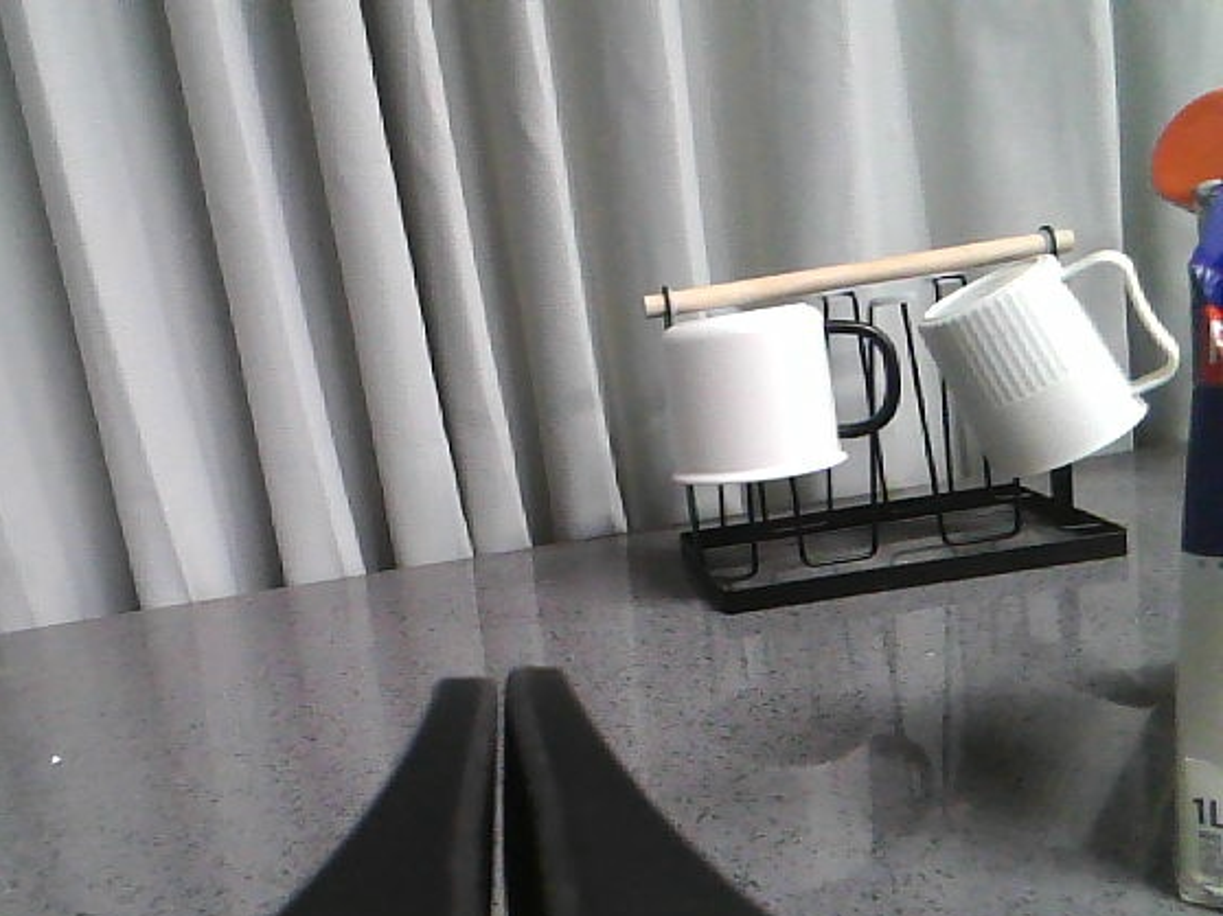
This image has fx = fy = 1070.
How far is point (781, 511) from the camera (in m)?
0.710
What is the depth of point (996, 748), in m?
0.418
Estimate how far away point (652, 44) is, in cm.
73.8
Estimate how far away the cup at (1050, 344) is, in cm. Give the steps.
True size ≈ 10.3 cm
Opposite edges: (1013, 269), (1101, 445)
Size in pixels = √((1101 − 1013)² + (445 − 269)²) = 197 px
Distance from the camera = focal length × true size ÷ size in pixels = 1070 × 10.3 ÷ 197 = 55.9 cm
